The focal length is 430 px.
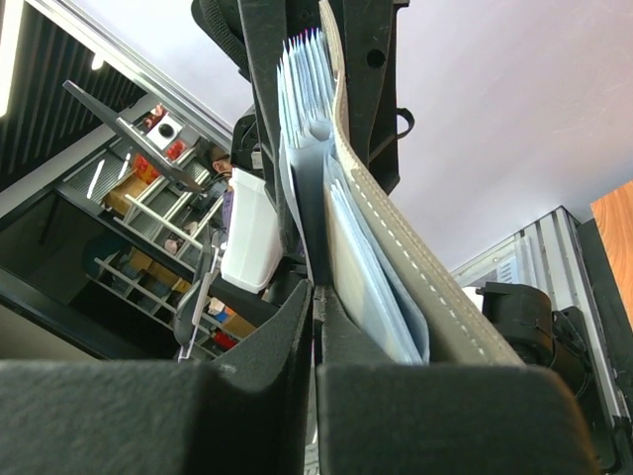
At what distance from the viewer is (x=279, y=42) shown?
0.179m

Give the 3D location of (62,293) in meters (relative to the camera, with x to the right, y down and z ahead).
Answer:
(-2.426, 0.535, 4.160)

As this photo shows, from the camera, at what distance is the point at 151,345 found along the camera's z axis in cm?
437.6

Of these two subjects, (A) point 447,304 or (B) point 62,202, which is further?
(B) point 62,202

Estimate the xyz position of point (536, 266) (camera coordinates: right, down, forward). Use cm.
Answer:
(33.3, 4.4, 62.7)

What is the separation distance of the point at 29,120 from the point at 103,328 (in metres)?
1.891

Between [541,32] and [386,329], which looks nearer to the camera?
[386,329]

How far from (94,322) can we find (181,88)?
12.850 ft

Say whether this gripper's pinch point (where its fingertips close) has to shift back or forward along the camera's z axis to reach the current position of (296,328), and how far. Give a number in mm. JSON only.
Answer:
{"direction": "back", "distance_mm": 50}

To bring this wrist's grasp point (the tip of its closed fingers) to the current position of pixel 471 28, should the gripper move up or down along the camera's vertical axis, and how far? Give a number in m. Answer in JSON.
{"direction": "up", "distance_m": 0.292}

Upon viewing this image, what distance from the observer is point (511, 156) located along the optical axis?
63.6 centimetres

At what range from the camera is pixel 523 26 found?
52.3 cm

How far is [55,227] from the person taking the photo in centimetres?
421.0

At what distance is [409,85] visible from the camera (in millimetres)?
614

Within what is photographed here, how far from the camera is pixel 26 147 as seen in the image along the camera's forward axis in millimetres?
3723

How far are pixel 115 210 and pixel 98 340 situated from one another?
49.99 inches

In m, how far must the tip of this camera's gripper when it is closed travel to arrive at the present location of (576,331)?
0.458

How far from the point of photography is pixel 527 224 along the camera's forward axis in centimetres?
70.0

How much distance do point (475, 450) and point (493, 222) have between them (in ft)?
2.458

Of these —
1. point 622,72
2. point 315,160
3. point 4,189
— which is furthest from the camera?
point 4,189

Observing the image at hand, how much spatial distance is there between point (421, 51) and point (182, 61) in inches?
14.83

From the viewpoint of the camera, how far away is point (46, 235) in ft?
13.622

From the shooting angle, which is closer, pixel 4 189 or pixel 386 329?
pixel 386 329

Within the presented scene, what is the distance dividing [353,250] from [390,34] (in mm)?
116

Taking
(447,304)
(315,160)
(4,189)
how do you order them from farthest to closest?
(4,189), (315,160), (447,304)

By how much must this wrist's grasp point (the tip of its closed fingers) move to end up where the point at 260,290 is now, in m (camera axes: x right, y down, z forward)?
(-0.063, 0.041, 0.336)

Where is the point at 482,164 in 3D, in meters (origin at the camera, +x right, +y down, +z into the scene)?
(0.261, -0.114, 0.657)
